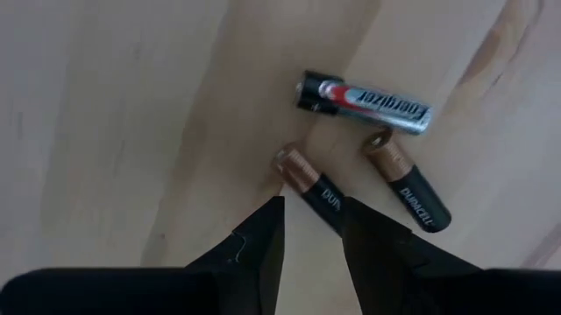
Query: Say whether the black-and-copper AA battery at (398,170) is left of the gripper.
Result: no
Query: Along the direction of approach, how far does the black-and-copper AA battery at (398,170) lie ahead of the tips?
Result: 7 mm in the pointing direction.
